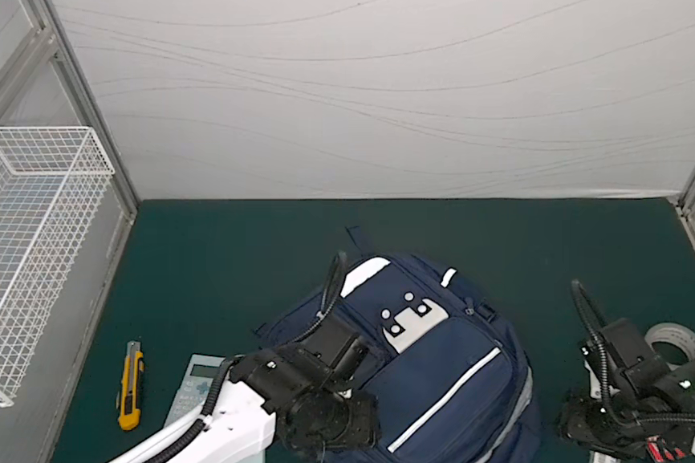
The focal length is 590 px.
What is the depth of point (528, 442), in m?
0.862
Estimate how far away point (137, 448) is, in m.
0.481
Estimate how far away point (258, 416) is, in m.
0.536
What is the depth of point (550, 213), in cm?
123.6
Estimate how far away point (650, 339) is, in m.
0.995
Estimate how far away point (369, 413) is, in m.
0.714
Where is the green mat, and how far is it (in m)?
(165, 247), 1.202 m
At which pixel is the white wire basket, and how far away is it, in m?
(7, 213), 0.780 m
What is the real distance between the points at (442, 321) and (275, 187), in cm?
49.9
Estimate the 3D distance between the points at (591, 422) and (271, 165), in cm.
79.3
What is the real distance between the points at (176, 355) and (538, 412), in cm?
60.2
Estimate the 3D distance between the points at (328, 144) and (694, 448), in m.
0.835
